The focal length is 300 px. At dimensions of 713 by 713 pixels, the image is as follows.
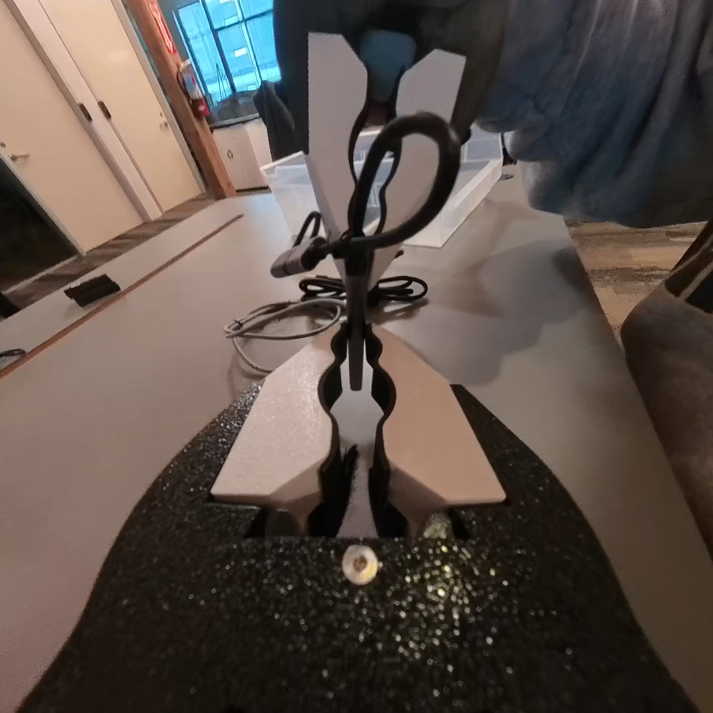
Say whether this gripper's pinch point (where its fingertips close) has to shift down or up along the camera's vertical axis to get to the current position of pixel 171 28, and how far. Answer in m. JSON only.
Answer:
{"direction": "up", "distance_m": 4.596}

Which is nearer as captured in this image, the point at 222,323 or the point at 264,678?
the point at 264,678

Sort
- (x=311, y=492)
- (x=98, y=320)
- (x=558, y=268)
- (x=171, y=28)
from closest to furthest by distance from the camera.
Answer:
(x=311, y=492)
(x=558, y=268)
(x=98, y=320)
(x=171, y=28)

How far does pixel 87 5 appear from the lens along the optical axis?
3179 mm

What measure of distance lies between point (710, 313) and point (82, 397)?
48.1 centimetres

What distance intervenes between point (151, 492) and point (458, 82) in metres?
0.18

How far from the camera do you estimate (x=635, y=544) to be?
133mm

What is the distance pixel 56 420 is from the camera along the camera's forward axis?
0.856 feet

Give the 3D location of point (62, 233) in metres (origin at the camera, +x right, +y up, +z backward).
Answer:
(-3.038, 1.275, -3.088)

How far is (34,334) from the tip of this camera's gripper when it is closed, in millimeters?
491

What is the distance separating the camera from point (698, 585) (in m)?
0.12

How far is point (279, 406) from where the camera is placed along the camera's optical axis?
8.6cm

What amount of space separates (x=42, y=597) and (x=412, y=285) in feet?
1.14

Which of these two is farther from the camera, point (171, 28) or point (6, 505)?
point (171, 28)

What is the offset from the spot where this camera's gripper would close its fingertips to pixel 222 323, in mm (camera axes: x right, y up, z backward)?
(-149, 21, -182)

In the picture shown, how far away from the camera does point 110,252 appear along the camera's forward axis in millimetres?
3172

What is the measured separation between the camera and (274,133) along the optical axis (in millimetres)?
1930

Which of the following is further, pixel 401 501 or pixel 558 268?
pixel 558 268

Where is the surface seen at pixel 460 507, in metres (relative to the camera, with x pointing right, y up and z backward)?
(0.022, -0.032, -0.063)

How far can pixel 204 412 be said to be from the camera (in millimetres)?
239

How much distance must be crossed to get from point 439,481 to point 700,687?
0.14 m

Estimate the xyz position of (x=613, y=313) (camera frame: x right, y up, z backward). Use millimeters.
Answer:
(1054, 177, -1226)

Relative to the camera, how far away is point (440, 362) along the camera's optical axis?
9.27 inches

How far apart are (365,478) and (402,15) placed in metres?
0.22

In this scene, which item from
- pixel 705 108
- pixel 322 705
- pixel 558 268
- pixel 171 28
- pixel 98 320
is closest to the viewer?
pixel 322 705

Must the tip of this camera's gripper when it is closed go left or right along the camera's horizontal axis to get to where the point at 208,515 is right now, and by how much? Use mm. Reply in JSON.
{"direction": "left", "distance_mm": 30}

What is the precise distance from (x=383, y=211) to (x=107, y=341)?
0.37 metres
